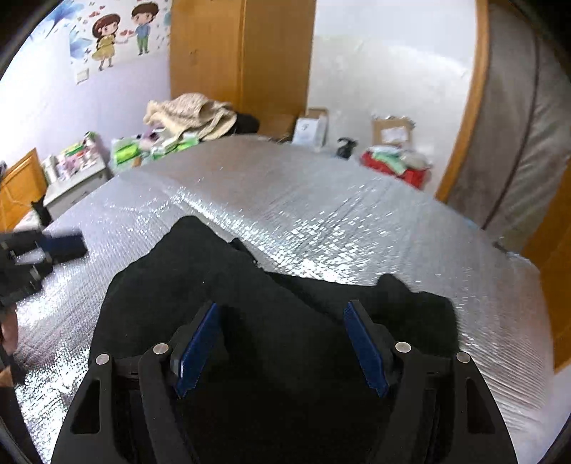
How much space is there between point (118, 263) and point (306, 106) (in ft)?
4.772

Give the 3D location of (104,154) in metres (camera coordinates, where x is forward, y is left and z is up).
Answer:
(1.032, 1.216, 0.609)

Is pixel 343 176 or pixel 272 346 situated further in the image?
pixel 343 176

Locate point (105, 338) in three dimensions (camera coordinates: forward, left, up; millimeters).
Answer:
(119, 140, -73)

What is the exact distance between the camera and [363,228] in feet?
0.945

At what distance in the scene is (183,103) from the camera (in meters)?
0.731

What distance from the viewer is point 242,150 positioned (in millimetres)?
482

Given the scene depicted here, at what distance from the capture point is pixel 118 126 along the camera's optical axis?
1.060 metres

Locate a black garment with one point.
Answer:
(200,285)

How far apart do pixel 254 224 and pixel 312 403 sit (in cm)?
21.8

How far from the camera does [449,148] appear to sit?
0.833m

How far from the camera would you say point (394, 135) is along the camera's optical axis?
89.6 cm

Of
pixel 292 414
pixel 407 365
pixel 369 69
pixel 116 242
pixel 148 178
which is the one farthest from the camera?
pixel 369 69

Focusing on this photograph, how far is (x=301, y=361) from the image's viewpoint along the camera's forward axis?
127 mm

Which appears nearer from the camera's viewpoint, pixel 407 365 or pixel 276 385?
pixel 407 365

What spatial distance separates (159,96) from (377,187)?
5.488 feet

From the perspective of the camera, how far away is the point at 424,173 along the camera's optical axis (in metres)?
0.911

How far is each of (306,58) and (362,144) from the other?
25.91 inches
